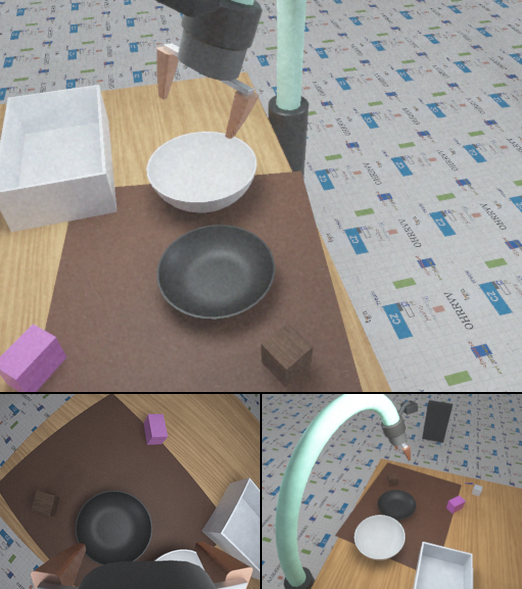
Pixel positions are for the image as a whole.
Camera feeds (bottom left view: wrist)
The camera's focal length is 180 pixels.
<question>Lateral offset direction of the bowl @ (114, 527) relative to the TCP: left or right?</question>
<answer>Left, that's it.</answer>
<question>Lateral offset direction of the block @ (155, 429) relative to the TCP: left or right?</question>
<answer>Right, that's it.</answer>
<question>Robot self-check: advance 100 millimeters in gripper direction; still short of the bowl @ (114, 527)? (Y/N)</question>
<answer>Y</answer>
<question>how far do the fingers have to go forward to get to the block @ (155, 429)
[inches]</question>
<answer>About 12.8 inches along the axis.</answer>
